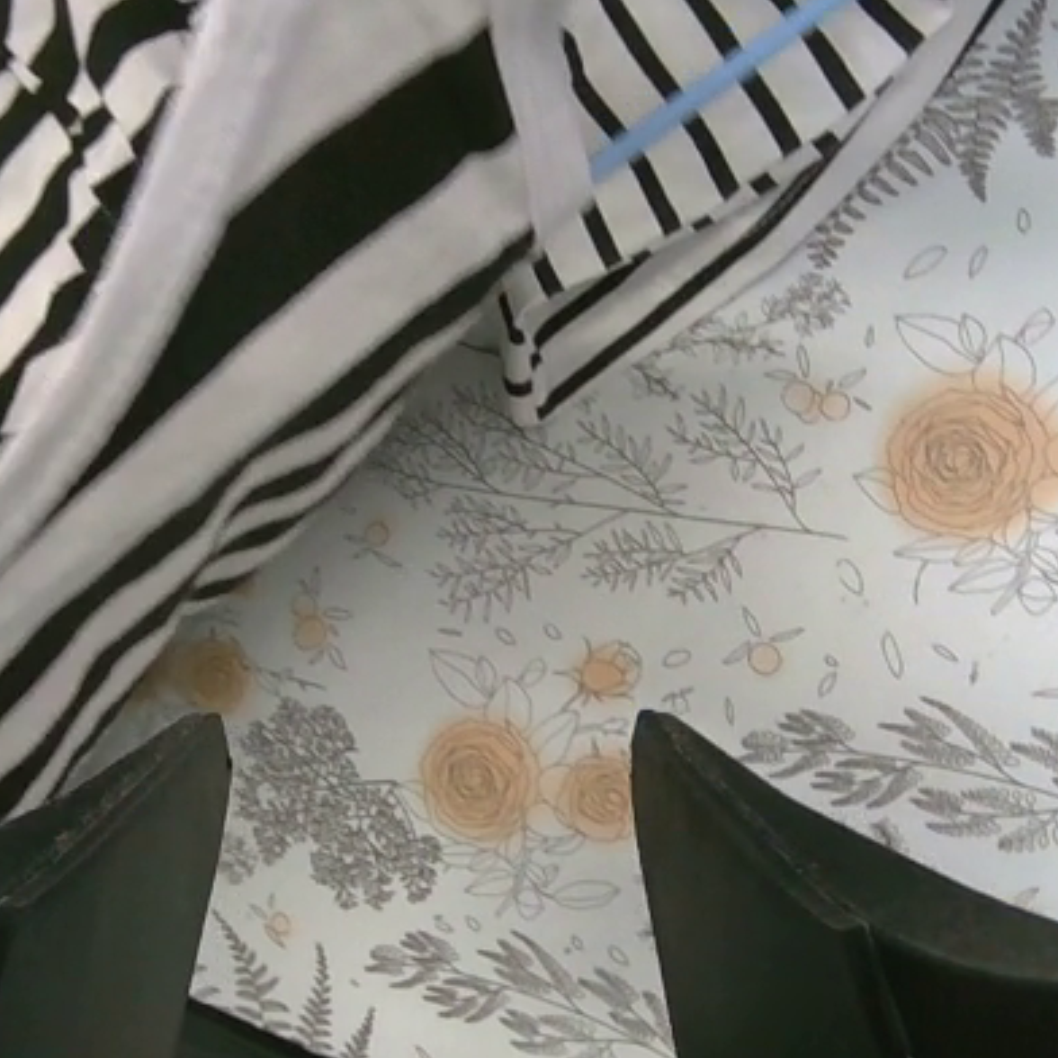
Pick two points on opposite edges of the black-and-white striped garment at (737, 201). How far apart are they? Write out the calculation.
Actual span ~ 16.0 cm
Edge pixels: (506, 370), (977, 27)
Span in the image = sqrt((977 - 506)**2 + (370 - 27)**2) = 583 px
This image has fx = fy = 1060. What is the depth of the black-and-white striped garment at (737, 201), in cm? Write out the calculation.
Depth = focal length * actual span / span in the image = 1060 * 16.0 / 583 = 29.1 cm
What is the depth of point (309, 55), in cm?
12.9
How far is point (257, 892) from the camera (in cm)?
37.3
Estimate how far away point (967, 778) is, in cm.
29.0
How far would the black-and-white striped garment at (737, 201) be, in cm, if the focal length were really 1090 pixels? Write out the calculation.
Depth = focal length * actual span / span in the image = 1090 * 16.0 / 583 = 29.9 cm
